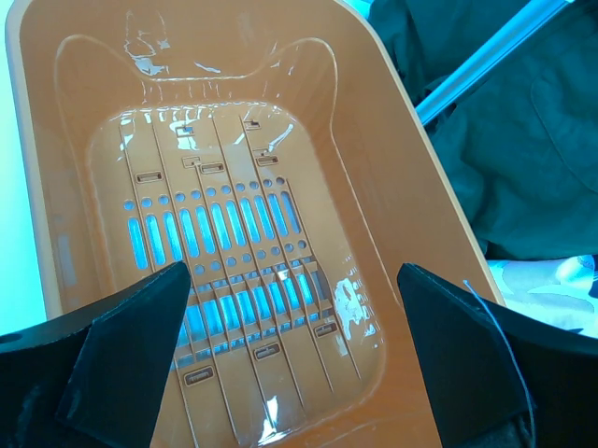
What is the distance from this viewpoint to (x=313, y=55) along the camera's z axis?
1.193 ft

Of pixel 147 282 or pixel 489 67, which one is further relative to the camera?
pixel 489 67

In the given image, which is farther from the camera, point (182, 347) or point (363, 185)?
point (363, 185)

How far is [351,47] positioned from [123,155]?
0.24 metres

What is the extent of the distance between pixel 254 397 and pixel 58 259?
204 mm

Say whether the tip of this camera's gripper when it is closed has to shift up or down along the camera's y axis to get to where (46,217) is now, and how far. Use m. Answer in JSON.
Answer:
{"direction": "up", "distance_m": 0.024}

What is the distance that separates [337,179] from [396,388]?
0.729ft

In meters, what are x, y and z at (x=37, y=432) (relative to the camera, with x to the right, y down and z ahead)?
(-0.049, 0.039, 0.068)

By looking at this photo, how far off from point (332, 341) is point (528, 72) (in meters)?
0.35

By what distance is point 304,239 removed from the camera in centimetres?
39.4

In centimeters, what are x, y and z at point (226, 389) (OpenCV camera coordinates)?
(-6.5, 14.2, 31.8)

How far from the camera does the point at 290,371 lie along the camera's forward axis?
34.2 centimetres

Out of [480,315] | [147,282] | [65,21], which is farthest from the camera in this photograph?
[65,21]

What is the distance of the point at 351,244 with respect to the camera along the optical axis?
40.4cm

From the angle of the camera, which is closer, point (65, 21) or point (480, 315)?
point (480, 315)

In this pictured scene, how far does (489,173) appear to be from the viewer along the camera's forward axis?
0.45 m

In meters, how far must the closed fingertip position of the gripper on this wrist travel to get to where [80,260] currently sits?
0.19

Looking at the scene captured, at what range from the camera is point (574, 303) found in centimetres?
40.4

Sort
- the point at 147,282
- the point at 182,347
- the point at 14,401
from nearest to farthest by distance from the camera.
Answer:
the point at 14,401, the point at 147,282, the point at 182,347

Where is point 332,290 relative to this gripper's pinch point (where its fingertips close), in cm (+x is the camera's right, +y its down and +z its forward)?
(3.5, 4.8, 23.5)

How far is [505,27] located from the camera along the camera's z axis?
1.045 feet

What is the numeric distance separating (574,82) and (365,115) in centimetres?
21.5

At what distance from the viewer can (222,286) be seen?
13.72 inches

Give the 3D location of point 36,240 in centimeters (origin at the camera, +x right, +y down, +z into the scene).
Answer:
(-13.4, 0.7, 18.3)

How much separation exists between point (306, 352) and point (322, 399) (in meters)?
0.05

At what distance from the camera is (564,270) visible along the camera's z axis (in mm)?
391

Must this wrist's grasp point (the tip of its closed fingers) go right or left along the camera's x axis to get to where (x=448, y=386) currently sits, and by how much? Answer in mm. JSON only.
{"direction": "right", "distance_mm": 45}
